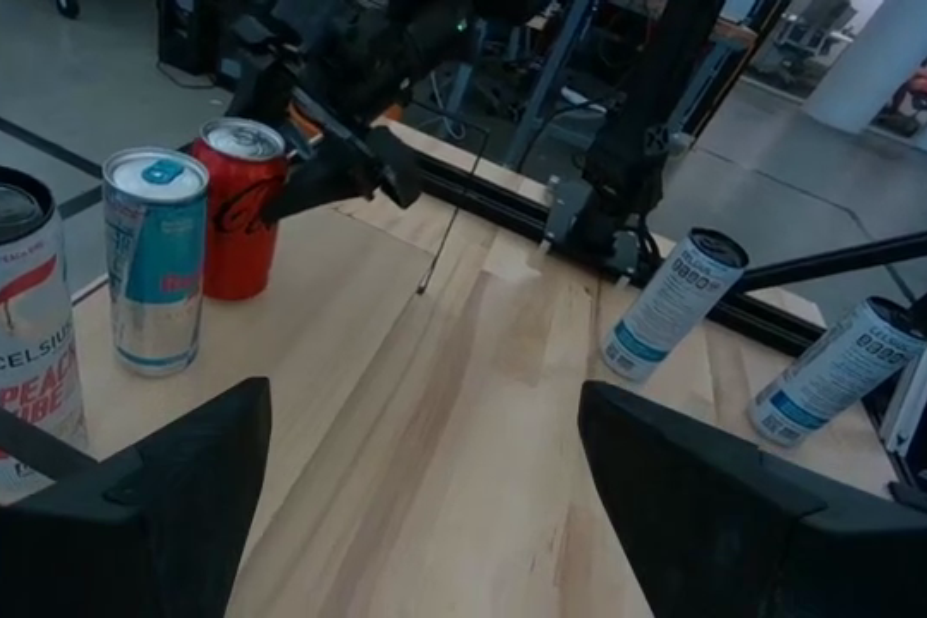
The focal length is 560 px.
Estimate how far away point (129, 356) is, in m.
0.343
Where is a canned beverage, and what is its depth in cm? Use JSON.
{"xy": [155, 179], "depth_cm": 28.6}
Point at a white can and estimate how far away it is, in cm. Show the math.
Location: (701, 272)
Endpoints: (611, 368), (729, 238)
Size in pixels = sqrt((729 - 611)**2 + (368 - 238)**2) = 176 px
Physical size ~ 16.3 cm
Distance from the camera = focal length * physical size / size in pixels = 560 * 16.3 / 176 = 51.9 cm
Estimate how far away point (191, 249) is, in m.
0.303
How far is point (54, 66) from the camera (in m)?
2.537
